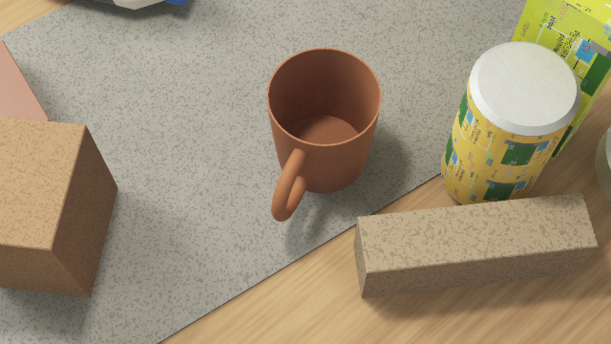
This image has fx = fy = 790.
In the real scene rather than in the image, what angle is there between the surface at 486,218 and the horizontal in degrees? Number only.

0

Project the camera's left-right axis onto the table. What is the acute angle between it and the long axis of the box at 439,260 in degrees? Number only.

7

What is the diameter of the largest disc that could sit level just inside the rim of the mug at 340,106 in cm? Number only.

7.2

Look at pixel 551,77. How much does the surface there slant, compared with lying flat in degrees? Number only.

0

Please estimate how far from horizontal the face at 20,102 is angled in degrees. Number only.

0

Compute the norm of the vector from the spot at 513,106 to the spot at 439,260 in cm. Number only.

10.6

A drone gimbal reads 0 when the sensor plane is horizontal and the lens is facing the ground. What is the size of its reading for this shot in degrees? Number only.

26

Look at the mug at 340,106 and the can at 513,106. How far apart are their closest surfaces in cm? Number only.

5.0

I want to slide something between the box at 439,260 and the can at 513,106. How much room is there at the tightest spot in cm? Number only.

1.0

